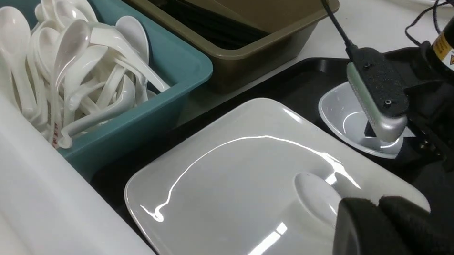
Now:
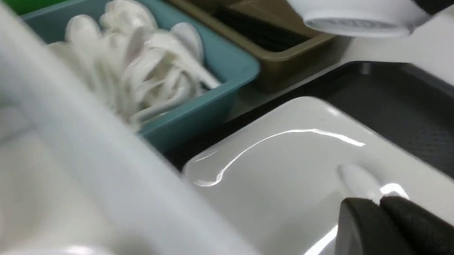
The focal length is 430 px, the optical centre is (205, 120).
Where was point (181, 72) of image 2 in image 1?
[125, 73]
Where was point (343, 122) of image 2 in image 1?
[299, 126]
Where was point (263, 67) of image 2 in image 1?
[216, 67]
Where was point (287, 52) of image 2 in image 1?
[243, 50]
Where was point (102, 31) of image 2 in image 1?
[33, 25]
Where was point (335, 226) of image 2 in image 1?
[293, 244]
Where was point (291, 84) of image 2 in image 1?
[246, 82]
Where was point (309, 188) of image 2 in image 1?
[265, 202]
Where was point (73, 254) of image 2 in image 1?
out of view
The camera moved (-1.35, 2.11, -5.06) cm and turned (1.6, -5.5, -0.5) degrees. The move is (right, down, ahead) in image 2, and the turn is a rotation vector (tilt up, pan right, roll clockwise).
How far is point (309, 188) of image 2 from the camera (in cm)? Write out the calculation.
In image 1: (265, 202)
Lens distortion: small
Without the rotation = (265, 202) rotated by (-1.6, 5.5, 0.5) degrees = (307, 217)
Shift in y = 217 - 188 = 29 px
Pixels from centre = 217 - 120 = 97 px
Depth = (focal length * move down - pixels from centre * move ahead) / shift = (430 * 2.11 - 97 * (-5.06)) / 29 = (907.3 - (-490.82)) / 29 = 1398.12 / 29 = 48.2 cm
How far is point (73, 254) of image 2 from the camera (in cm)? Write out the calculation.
In image 1: out of view, so can't triangulate
Depth by eye: about 33.6 cm
